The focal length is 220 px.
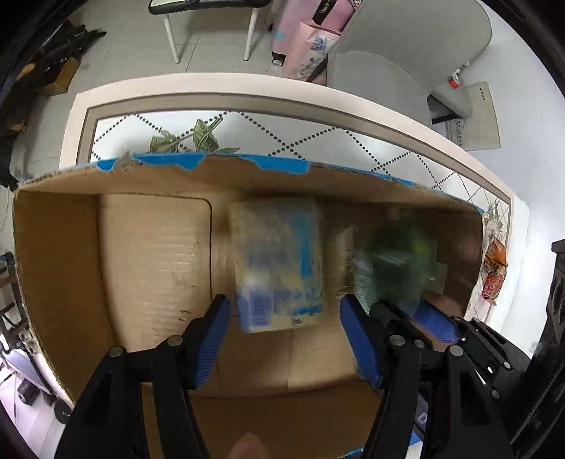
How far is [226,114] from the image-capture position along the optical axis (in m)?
0.171

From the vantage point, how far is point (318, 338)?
0.225 m

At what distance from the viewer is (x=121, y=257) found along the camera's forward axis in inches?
6.39

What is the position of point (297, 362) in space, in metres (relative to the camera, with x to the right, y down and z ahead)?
(0.016, 0.144, 0.225)

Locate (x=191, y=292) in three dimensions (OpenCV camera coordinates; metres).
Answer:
(-0.086, 0.049, 0.185)

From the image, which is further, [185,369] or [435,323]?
[435,323]

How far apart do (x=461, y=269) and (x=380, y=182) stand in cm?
12.9

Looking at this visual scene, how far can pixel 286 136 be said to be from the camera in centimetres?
18.7

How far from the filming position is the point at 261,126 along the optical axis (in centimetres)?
18.0

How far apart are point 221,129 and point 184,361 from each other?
18.3 cm

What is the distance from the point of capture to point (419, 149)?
0.221 m

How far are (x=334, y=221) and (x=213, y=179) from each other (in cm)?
12.7

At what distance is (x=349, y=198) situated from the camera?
17.3 centimetres

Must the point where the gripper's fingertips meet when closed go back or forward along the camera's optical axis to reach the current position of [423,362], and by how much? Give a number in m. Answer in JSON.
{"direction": "back", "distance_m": 0.067}

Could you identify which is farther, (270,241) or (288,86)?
(288,86)

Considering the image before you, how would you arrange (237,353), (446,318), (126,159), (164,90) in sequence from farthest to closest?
(237,353)
(164,90)
(446,318)
(126,159)

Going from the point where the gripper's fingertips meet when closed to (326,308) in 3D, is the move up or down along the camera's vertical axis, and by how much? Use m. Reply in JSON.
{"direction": "down", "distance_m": 0.037}

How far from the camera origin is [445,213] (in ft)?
0.525

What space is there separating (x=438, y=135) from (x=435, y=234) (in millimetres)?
169

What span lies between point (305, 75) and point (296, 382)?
103.3 cm

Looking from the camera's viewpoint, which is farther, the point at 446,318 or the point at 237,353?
the point at 237,353

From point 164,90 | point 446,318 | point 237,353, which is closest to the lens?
point 446,318

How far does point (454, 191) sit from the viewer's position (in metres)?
0.248

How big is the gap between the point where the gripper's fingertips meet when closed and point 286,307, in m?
0.030

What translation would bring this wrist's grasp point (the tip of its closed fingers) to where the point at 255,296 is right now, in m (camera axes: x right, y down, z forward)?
(-0.020, 0.005, 0.020)

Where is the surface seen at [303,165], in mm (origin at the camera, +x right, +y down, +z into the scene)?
(7, -29, 79)

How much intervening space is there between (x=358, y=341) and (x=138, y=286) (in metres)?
0.193
